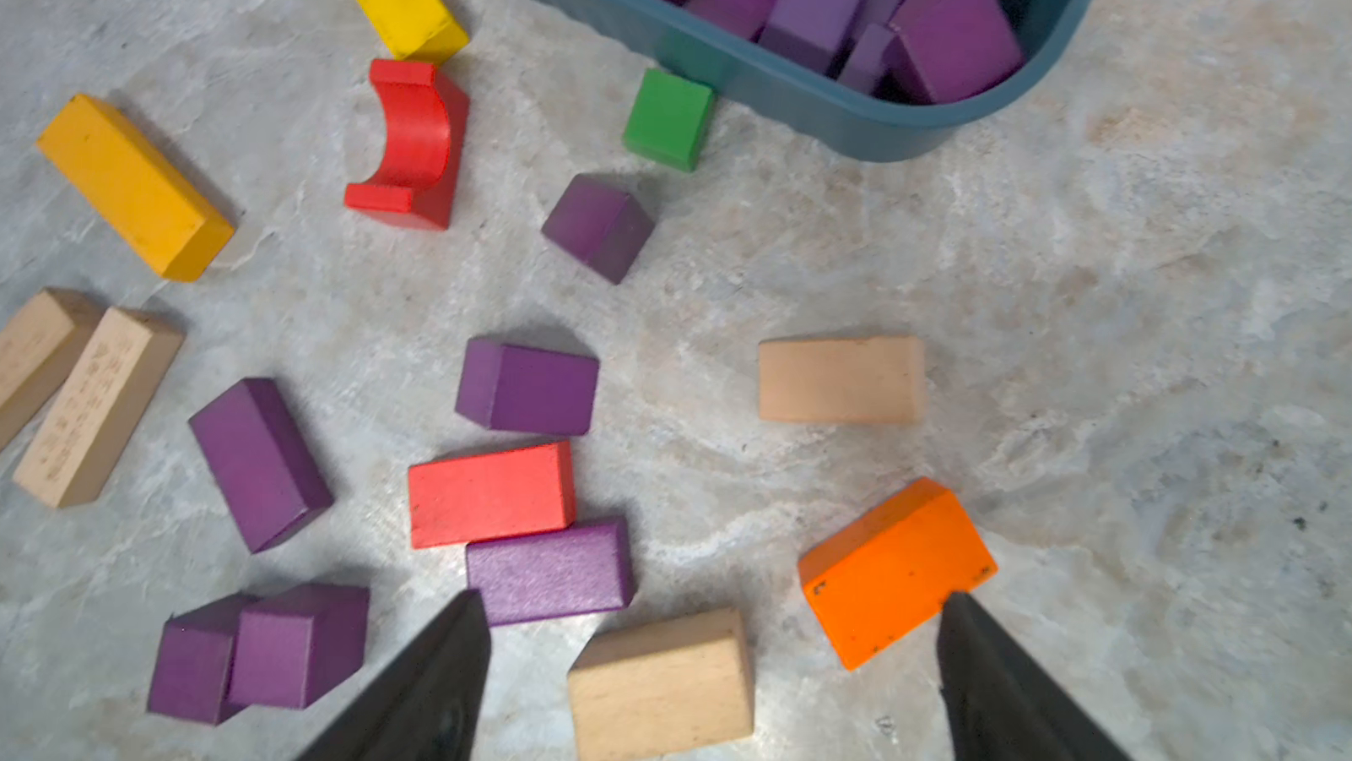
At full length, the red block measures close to 64 mm.
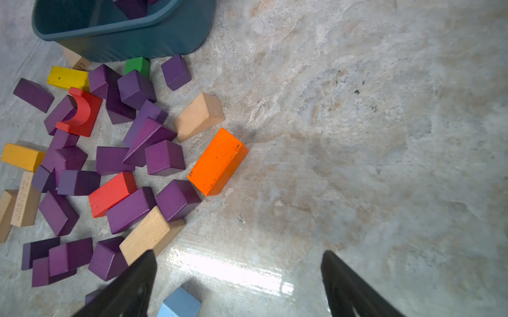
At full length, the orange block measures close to 67 mm.
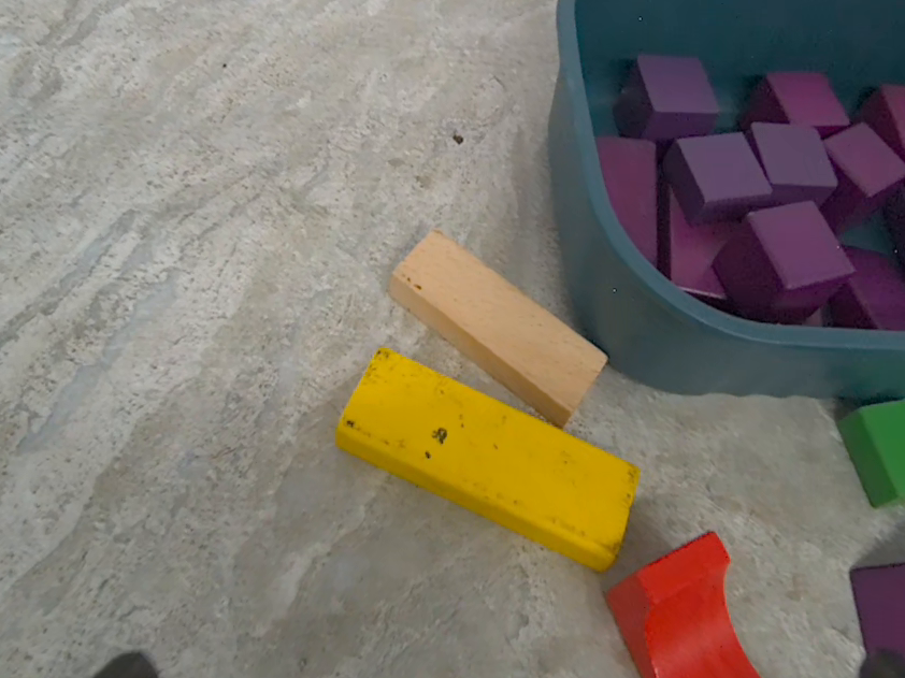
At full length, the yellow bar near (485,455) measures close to 89 mm.
